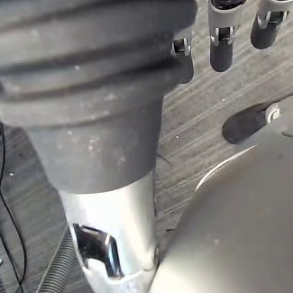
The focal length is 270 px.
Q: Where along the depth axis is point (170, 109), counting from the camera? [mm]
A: 637
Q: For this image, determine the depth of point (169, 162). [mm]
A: 650
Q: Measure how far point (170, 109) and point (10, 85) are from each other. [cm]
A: 58.6
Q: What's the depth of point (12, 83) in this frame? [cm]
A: 6.2
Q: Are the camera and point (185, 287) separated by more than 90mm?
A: No.
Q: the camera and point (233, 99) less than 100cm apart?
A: Yes.
